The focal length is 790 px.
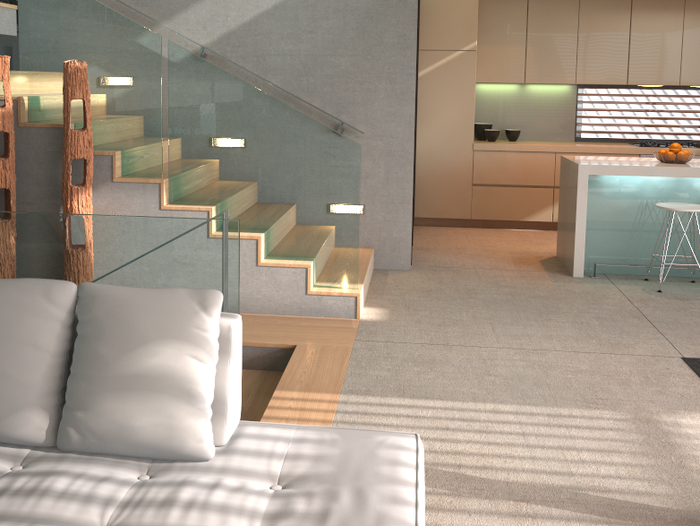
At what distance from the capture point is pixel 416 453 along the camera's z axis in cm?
251

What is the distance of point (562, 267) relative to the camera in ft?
22.1

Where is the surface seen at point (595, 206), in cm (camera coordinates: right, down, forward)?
(198, -46, 642)

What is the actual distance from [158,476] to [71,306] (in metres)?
0.58

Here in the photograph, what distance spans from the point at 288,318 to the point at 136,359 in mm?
2785

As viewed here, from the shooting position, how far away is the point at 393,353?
4.54m

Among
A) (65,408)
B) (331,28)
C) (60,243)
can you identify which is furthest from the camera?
(331,28)

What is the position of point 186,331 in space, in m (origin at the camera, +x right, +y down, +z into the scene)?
(-0.49, 0.20, 2.38)

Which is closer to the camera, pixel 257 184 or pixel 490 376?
pixel 490 376

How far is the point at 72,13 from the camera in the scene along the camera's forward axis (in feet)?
16.3

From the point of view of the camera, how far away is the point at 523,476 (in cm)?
320

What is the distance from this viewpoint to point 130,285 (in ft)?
10.1

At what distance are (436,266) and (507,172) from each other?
210 centimetres

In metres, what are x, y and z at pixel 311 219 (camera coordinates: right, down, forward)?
(-0.25, -0.29, 5.13)

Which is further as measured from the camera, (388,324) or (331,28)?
(331,28)

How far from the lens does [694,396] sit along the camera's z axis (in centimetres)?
403

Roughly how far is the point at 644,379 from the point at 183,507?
289 centimetres

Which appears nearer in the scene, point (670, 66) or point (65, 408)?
point (65, 408)

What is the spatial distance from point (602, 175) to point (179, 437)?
4717mm

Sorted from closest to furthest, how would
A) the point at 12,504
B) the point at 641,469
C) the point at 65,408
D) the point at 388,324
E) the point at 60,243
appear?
the point at 12,504, the point at 65,408, the point at 60,243, the point at 641,469, the point at 388,324

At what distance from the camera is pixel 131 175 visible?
5.17 m

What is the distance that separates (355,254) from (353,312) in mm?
371

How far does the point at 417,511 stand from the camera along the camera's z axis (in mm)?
2157
